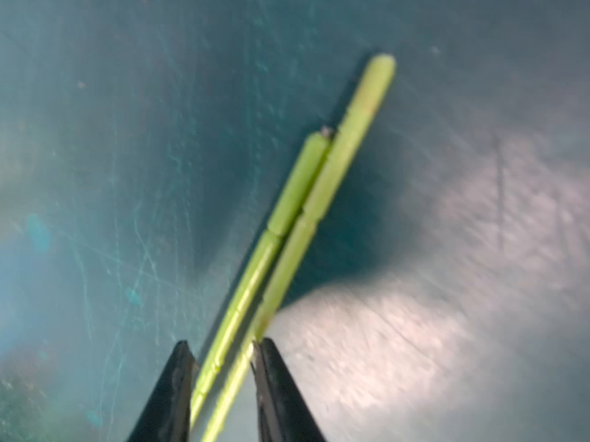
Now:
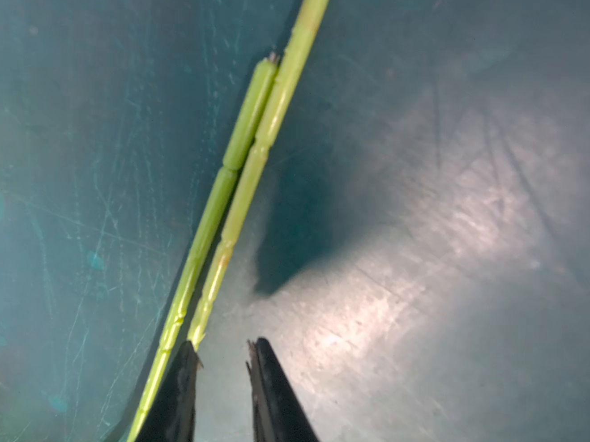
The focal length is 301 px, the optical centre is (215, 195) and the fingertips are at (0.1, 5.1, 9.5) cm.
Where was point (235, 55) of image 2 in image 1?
[279, 120]
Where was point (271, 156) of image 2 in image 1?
[318, 228]
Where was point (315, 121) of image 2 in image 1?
[362, 190]
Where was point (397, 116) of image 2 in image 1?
[455, 193]
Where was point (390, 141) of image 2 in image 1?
[445, 217]
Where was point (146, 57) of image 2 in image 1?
[189, 116]
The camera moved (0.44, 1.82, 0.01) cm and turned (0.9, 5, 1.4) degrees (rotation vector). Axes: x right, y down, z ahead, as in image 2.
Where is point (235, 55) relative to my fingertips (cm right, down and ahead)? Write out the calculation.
Match in image 1: (279, 120)
Lens distortion: small
Corrected for the turn = (279, 120) rotated by (-0.9, -5, -1.4) degrees = (250, 125)
Disparity in y = 125 − 55 = 70 px
Pixels from centre = 125 − 195 = -70 px
Depth = (focal length × move down − pixels from centre × move ahead) / disparity = (301 × 1.82 − (-70) × 0.01) / 70 = (547.82 − (-0.7)) / 70 = 548.52 / 70 = 7.8 cm
Right of the camera ≈ 0.5 cm
Down from the camera ≈ -3.4 cm
From the fingertips = (right, down, depth) − fingertips = (0.5, -3.4, 7.8) − (0.1, 5.1, 9.5) = (0.4, -8.5, -1.7) cm
Between the fingers? no
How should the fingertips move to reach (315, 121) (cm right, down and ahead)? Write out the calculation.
Match in image 1: (362, 190)
Lens distortion: small
Corrected for the turn = (362, 190) rotated by (-0.9, -5, -1.4) degrees = (331, 192)
Disparity in y = 192 − 121 = 71 px
Pixels from centre = 192 − 195 = -3 px
Depth = (focal length × move down − pixels from centre × move ahead) / disparity = (301 × 1.82 − (-3) × 0.01) / 71 = (547.82 − (-0.03)) / 71 = 547.85 / 71 = 7.7 cm
Right of the camera = (x − centre x) × depth / focal length = (315 − 215) × 7.7 / 301 = 2.6 cm
Down from the camera = (y − centre y) × depth / focal length = (121 − 195) × 7.7 / 301 = -1.9 cm
From the fingertips = (right, down, depth) − fingertips = (2.6, -1.9, 7.7) − (0.1, 5.1, 9.5) = (2.5, -7.0, -1.8) cm
Between the fingers? no
